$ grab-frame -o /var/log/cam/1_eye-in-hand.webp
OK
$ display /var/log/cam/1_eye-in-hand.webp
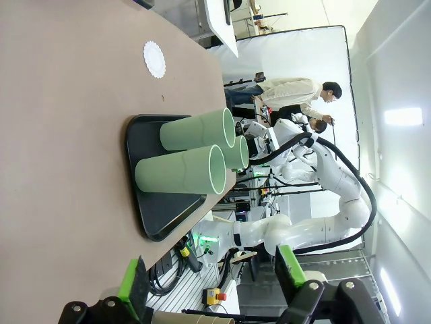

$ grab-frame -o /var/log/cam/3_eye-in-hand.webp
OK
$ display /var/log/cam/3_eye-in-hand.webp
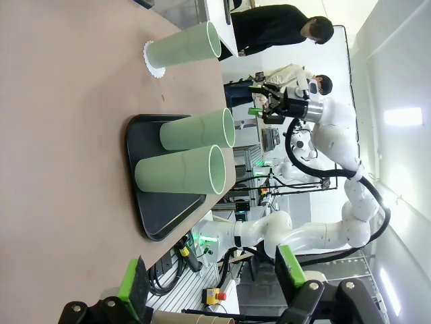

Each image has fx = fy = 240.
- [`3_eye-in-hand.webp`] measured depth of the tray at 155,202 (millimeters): 526
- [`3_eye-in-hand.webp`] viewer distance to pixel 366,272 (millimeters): 3629
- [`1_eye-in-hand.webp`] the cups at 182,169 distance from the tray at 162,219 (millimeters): 199
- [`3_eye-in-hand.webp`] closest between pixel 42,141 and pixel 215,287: pixel 42,141
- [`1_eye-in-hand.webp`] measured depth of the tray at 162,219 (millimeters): 542
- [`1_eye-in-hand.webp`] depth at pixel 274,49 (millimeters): 3526
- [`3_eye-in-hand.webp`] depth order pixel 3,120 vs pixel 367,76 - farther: pixel 367,76
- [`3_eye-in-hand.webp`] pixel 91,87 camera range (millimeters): 351
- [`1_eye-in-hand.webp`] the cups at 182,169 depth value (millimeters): 392
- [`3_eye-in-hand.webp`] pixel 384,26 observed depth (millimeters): 2846
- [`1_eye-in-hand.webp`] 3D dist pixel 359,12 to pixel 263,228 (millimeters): 4756
